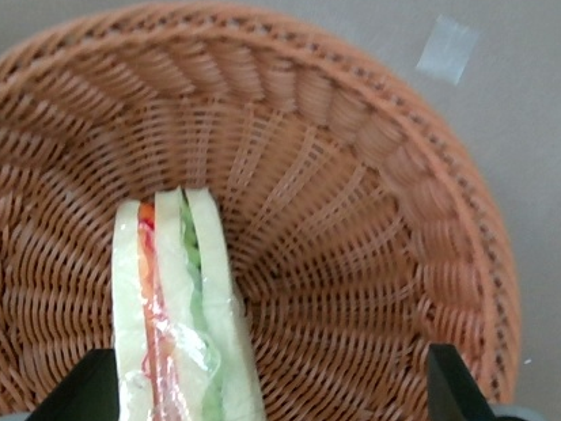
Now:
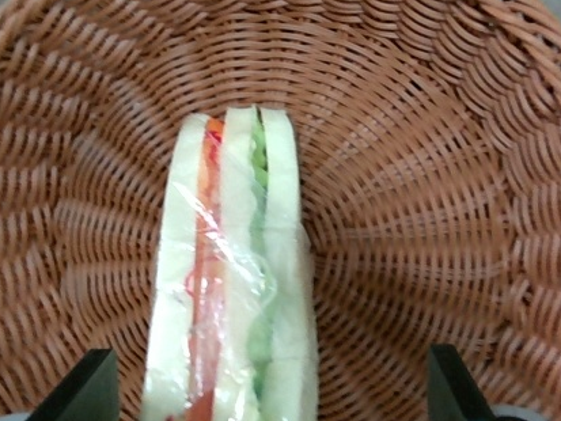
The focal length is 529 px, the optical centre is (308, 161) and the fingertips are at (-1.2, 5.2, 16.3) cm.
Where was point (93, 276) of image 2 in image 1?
[50, 353]
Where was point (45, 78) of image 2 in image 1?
out of view
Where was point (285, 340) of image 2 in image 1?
[233, 403]
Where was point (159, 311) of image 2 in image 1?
[124, 398]
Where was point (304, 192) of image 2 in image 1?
[234, 256]
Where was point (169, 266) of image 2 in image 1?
[125, 355]
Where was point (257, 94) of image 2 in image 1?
[179, 174]
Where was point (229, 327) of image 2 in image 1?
[185, 401]
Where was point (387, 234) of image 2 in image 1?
[310, 279]
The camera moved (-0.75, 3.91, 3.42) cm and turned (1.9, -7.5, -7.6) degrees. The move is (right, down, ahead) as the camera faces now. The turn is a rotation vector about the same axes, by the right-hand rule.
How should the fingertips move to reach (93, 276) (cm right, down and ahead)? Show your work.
In image 1: (50, 353)
Lens distortion: small
Corrected for the turn = (50, 353) rotated by (-1.9, 7.5, 7.6) degrees = (106, 332)
Shift in y = 332 - 276 = 56 px
Pixels from centre = 332 - 161 = 171 px
Depth = (focal length * move down - pixels from centre * move ahead) / shift = (529 * 3.91 - 171 * 3.42) / 56 = (2068.39 - 584.82) / 56 = 1483.57 / 56 = 26.5 cm
Right of the camera = (x - centre x) * depth / focal length = (93 - 308) * 26.5 / 529 = -10.8 cm
Down from the camera = (y - centre y) * depth / focal length = (276 - 161) * 26.5 / 529 = 5.8 cm
From the fingertips = (right, down, depth) - fingertips = (-10.8, 5.8, 26.5) - (-1.2, 5.2, 16.3) = (-9.6, 0.6, 10.2) cm
Between the fingers? no
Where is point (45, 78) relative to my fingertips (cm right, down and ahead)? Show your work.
In image 1: out of view, so can't triangulate
Depth ~ 23.7 cm
Right of the camera = (x - centre x) * depth / focal length = (45 - 308) * 23.7 / 529 = -11.8 cm
Down from the camera = (y - centre y) * depth / focal length = (78 - 161) * 23.7 / 529 = -3.7 cm
From the fingertips = (right, down, depth) - fingertips = (-11.8, -3.7, 23.7) - (-1.2, 5.2, 16.3) = (-10.6, -8.9, 7.4) cm
Between the fingers? no
